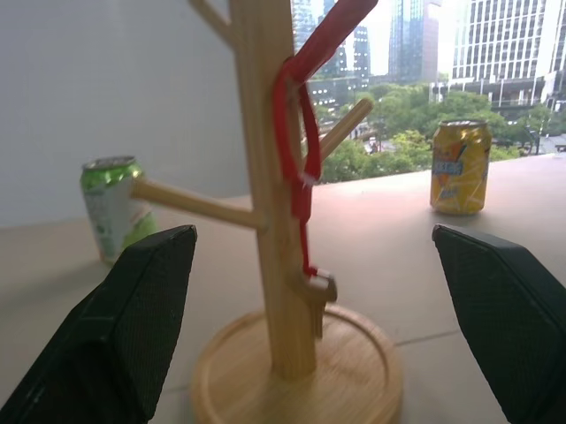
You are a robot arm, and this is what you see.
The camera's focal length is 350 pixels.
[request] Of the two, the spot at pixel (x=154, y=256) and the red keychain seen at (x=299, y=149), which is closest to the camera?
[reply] the spot at pixel (x=154, y=256)
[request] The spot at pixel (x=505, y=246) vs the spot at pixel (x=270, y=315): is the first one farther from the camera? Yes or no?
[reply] no
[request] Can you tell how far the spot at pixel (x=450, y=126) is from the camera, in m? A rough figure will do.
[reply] 0.44 metres
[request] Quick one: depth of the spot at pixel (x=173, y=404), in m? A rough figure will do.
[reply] 0.21 metres
